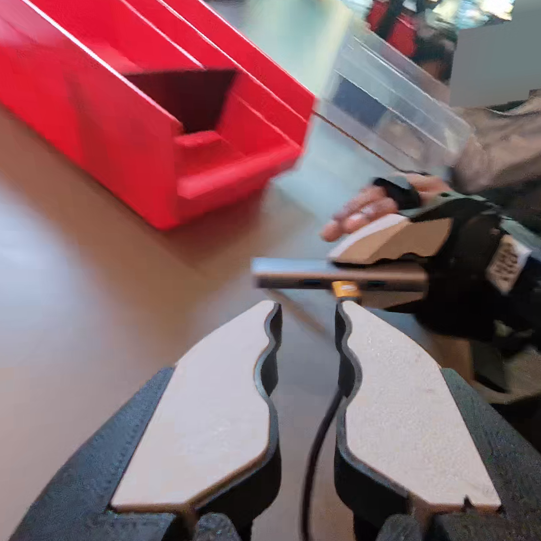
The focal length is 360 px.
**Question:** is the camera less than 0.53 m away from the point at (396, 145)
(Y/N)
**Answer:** N

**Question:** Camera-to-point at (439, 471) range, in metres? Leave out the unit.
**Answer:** 0.060

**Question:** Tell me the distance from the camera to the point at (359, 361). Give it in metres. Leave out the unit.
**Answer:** 0.092

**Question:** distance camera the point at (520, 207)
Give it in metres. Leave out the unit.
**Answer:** 0.958

